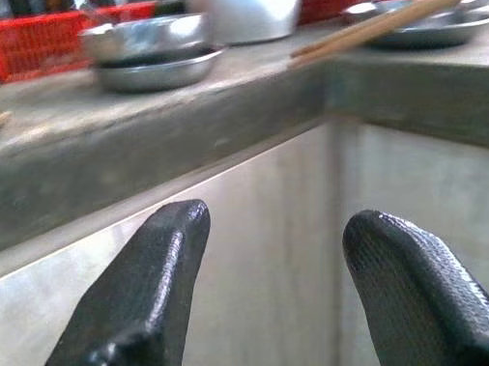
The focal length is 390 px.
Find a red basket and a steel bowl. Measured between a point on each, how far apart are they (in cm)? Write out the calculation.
Red basket: at (18, 49), depth ≈ 56.1 cm
Steel bowl: at (126, 44), depth ≈ 39.1 cm
Offset in the image plane ≈ 21.5 cm
Depth offset = 56.1 - 39.1 = 17.0 cm
Total distance = √(offset in the image plane² + depth offset²) = √(21.5² + 17.0²) = 27.4 cm
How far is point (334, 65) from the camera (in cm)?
49.9
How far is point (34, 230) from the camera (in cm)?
31.5
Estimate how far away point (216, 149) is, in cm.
41.9
